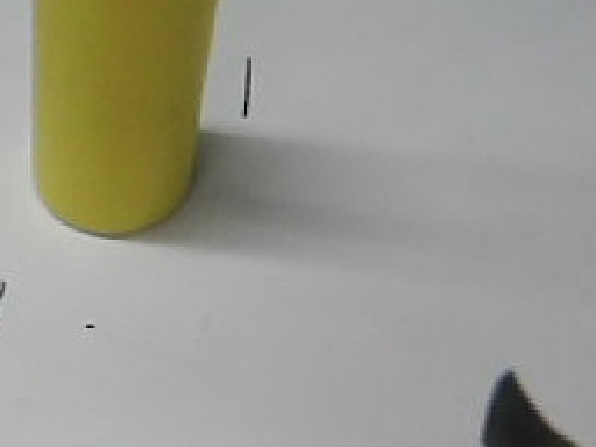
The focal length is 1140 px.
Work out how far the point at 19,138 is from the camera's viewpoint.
457 millimeters
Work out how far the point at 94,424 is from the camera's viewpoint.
379 millimeters
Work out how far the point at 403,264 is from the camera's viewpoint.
450 millimeters
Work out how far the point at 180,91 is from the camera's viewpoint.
389 millimeters
